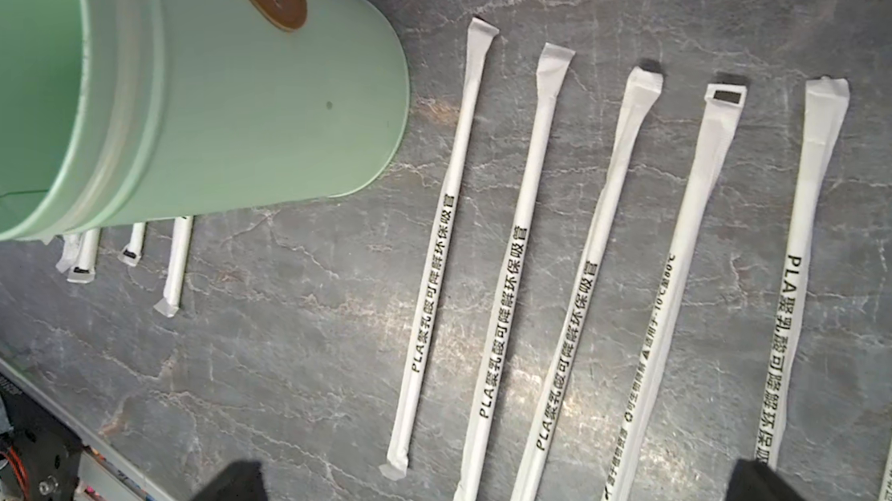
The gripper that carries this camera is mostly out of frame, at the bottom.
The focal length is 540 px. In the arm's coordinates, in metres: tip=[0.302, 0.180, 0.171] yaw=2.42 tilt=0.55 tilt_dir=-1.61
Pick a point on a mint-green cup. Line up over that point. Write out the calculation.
Mint-green cup: at (103, 94)
Where the gripper would land: (620, 295)
Offset right in the image ≈ -0.114 m
Offset up in the image ≈ 0.070 m
Image right, in the arm's axes = (cos(yaw), sin(yaw)) = (cos(2.42), sin(2.42)) = (-0.751, 0.661)
Image up, in the arm's axes = (-sin(yaw), cos(yaw)) = (-0.661, -0.751)
Move = offset right × image right + offset up × image up = -0.114 × (-0.751, 0.661) + 0.070 × (-0.661, -0.751) = (0.039, -0.128) m
Target = tip + move = (0.302, 0.180) + (0.039, -0.128) = (0.341, 0.052) m
Length of the move = √(0.039² + (-0.128)²) = 0.134 m
Lined up before moving (within 0.02 m)? 0.134 ≥ 0.02, so no
